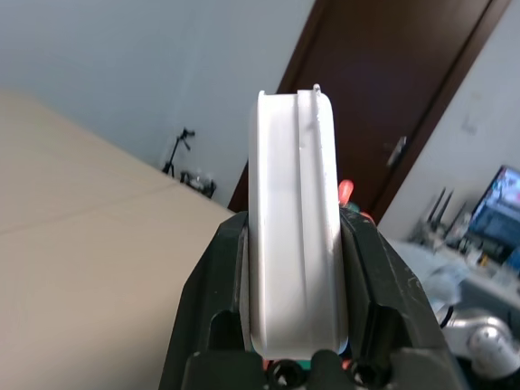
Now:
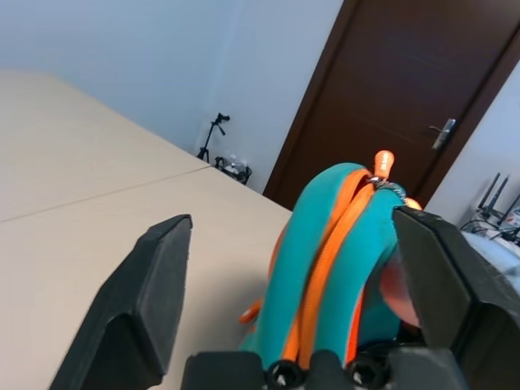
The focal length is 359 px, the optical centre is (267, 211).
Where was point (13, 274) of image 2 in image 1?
[20, 281]
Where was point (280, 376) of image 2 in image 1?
on the gripper
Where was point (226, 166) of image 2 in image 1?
[191, 180]
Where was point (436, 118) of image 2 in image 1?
[389, 136]
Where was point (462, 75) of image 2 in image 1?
[411, 99]
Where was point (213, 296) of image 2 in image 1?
hidden
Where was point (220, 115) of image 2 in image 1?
[185, 130]
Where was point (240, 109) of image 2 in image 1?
[204, 125]
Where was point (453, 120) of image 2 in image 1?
[404, 139]
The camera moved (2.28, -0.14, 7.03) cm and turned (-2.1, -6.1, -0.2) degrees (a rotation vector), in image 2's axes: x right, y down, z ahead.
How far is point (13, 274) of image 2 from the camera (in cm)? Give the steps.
Same point in image 1: (20, 281)
Lens distortion: small
Corrected for the turn = (20, 281) rotated by (2.1, 6.1, 0.2) degrees = (74, 263)
Disparity in x = 74 - 13 = 61 px
Pixels from centre = 74 - 267 = -193 px
Depth = (focal length * move right - pixels from centre * move ahead) / disparity = (359 * 2.28 - (-193) * 7.03) / 61 = (818.52 - (-1356.79)) / 61 = 2175.31 / 61 = 35.7 cm
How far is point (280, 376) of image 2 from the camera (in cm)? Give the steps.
Same point in image 1: it moves with the camera, so can't triangulate
Depth ~ 6.5 cm
